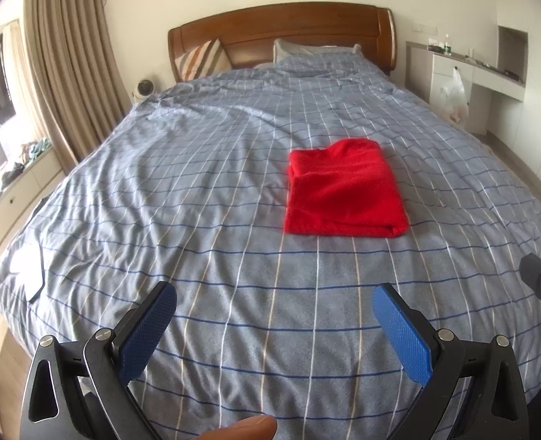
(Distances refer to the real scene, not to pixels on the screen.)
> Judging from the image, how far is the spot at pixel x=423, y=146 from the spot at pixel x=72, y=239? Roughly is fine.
84 centimetres
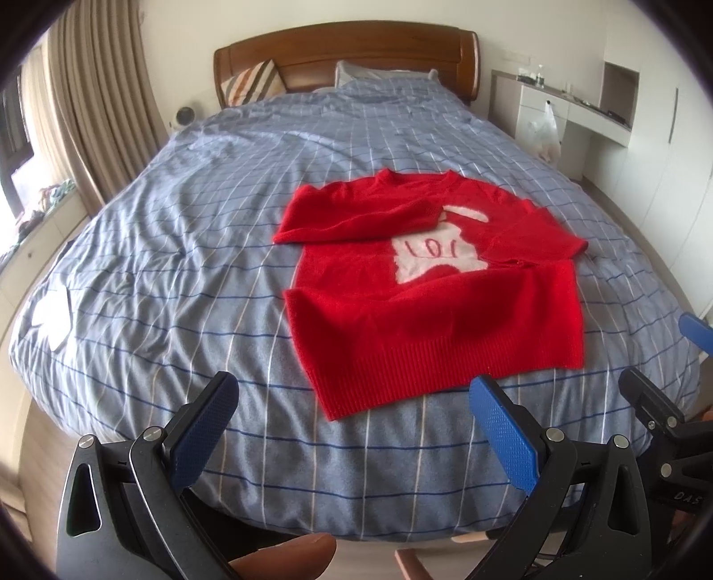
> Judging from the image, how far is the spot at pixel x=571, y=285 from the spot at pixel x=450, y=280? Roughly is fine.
17 centimetres
